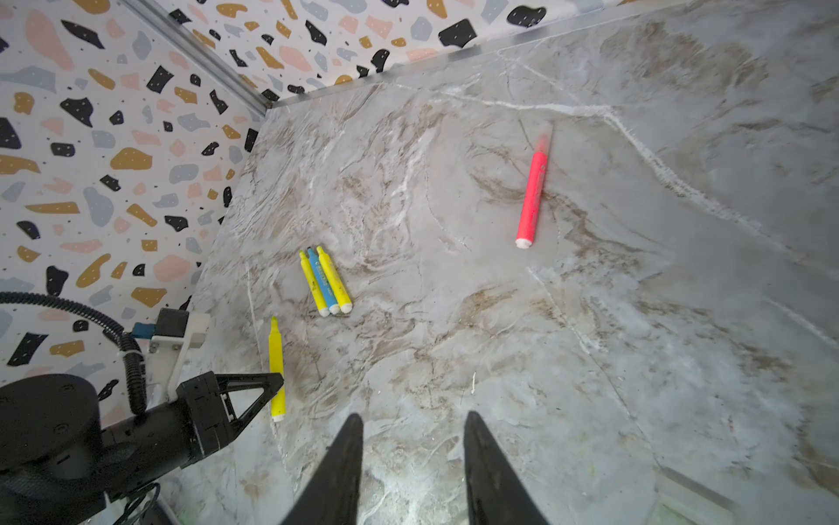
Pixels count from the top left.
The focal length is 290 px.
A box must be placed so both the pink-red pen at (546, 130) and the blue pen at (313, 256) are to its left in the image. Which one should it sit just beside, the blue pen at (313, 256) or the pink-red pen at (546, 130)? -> The pink-red pen.
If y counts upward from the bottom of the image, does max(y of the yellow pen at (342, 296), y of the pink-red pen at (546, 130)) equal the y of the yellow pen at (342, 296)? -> No.
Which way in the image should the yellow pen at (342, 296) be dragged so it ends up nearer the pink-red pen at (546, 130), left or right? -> Right.
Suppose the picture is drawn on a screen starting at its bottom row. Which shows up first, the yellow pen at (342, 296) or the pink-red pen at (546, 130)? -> The yellow pen.
